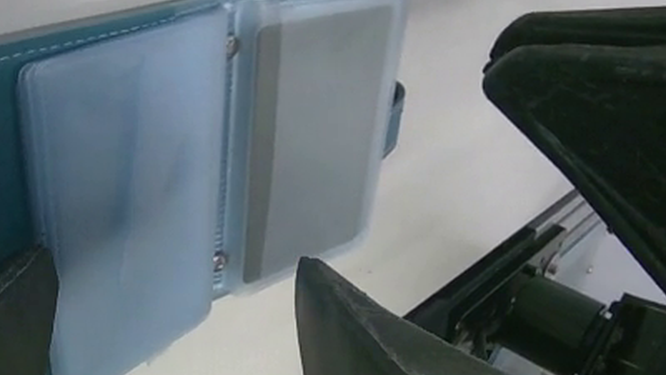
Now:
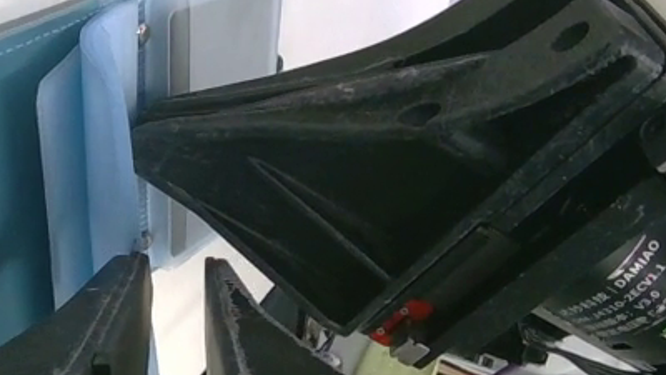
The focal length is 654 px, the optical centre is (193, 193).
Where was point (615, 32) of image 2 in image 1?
out of view
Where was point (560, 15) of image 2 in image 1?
out of view
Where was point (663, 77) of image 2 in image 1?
out of view
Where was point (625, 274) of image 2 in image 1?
out of view
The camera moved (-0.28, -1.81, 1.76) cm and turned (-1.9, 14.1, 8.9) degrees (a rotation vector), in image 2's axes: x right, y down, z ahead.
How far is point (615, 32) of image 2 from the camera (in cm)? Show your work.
Same point in image 1: out of view, so can't triangulate
Depth by eye ≈ 12.3 cm
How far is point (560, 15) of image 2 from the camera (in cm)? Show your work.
Same point in image 1: out of view, so can't triangulate
Depth by eye ≈ 13.9 cm
